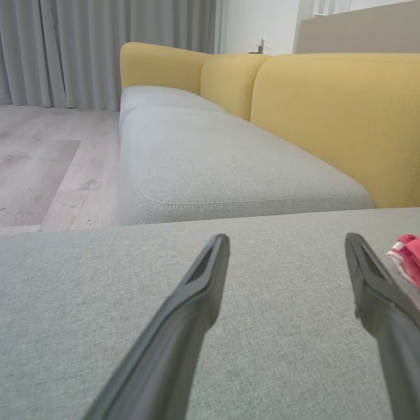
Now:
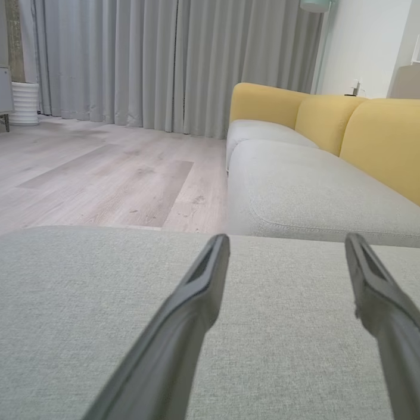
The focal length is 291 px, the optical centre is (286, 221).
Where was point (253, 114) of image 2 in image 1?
[148, 79]
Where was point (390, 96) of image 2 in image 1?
[295, 51]
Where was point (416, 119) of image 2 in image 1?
[321, 73]
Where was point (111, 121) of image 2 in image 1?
out of view
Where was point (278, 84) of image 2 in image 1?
[175, 43]
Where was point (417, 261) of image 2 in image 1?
[330, 228]
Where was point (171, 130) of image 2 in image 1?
[50, 105]
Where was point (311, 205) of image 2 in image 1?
[212, 176]
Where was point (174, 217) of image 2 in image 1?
[59, 210]
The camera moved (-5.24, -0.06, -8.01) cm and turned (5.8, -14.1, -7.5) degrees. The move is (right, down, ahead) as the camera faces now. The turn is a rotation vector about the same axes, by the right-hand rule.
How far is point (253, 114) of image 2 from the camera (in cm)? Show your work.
In image 1: (148, 79)
Lens distortion: small
With the camera's turn undone = (148, 79) rotated by (-5.8, 14.1, 7.5) degrees = (247, 112)
Disparity in x = 247 - 253 = -6 px, too small to triangulate
Estimated depth ≈ 269.3 cm
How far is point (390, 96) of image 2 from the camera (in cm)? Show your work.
In image 1: (295, 51)
Lens distortion: small
With the camera's turn undone = (295, 51) rotated by (-5.8, 14.1, 7.5) degrees = (387, 89)
Disparity in y = 89 - 96 = -7 px, too small to triangulate
Estimated depth ≈ 179.5 cm
